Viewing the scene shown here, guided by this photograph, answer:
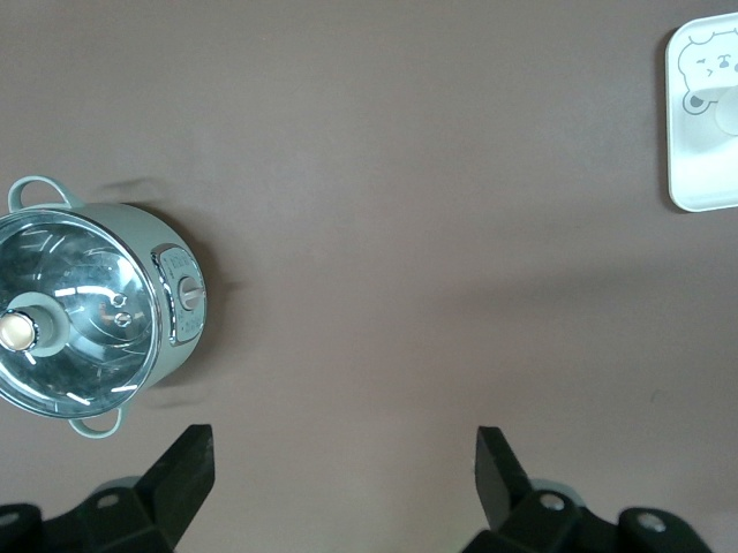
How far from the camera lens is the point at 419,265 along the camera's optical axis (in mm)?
592

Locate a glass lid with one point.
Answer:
(87, 307)

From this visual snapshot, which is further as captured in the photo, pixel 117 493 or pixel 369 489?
pixel 369 489

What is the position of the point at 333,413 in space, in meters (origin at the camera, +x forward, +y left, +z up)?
(0.637, 0.055, -0.188)

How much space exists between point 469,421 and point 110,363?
469 mm

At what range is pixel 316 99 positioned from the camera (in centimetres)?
56.3

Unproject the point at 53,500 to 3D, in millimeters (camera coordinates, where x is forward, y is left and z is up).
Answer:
(692, 498, -342)

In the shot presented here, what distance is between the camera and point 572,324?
1.947ft

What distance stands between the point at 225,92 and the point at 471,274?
39.5cm

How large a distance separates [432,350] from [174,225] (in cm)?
39.0

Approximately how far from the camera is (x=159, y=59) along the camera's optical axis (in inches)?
22.29

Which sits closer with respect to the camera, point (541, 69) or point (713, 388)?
point (541, 69)

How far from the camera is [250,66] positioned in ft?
1.841

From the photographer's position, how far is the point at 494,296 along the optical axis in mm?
593

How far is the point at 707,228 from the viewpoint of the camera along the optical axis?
1.841ft

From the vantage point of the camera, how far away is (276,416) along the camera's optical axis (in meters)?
0.644

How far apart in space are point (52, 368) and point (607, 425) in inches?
28.11
